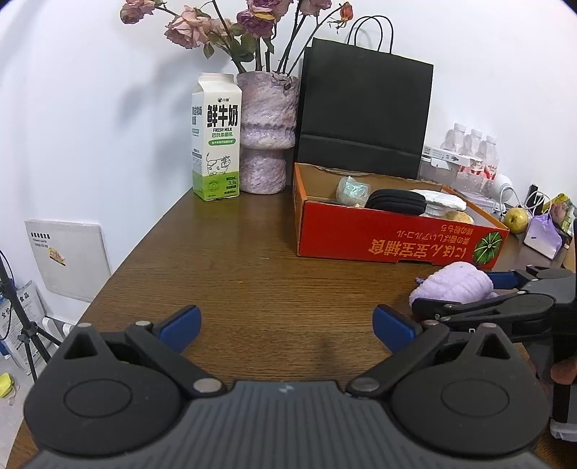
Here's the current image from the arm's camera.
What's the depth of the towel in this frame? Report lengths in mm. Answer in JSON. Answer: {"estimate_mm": 208}
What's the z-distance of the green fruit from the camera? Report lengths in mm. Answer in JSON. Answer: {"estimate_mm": 491}
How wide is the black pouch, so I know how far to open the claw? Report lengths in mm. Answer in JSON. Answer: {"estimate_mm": 26}
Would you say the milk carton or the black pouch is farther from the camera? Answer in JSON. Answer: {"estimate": "milk carton"}
